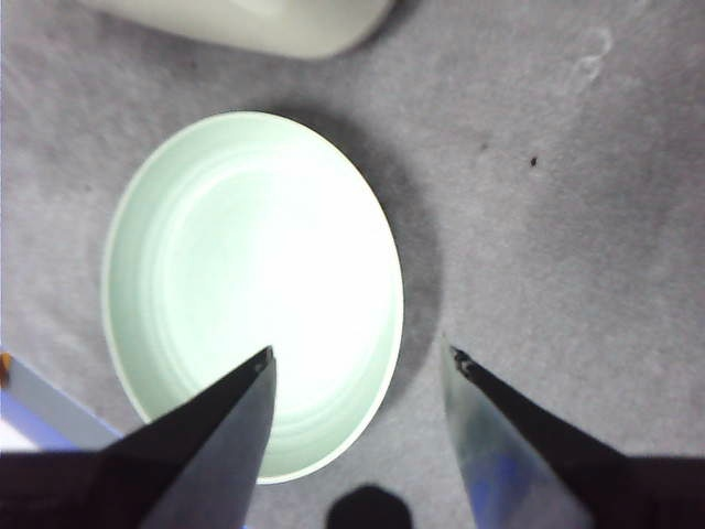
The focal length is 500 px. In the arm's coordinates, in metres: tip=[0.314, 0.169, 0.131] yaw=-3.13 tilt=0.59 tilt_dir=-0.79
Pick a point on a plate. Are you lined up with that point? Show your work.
Plate: at (250, 241)
Where the gripper would land: (463, 324)
Error right in the picture ≈ -0.125 m
Error up in the picture ≈ 0.044 m
Picture right, in the arm's axes = (cos(yaw), sin(yaw)) = (cos(-3.13), sin(-3.13)) = (-1.000, -0.012)
Picture up, in the arm's axes = (-sin(yaw), cos(yaw)) = (0.012, -1.000)
Move = error right × picture right + error up × picture up = -0.125 × (-1.000, -0.012) + 0.044 × (0.012, -1.000) = (0.126, -0.042) m
Goal = tip + move = (0.314, 0.169) + (0.126, -0.042) = (0.440, 0.127) m
Distance to move = √(0.126² + (-0.042)²) = 0.133 m
Lined up (within 0.02 m)? 0.133 ≥ 0.02, so no
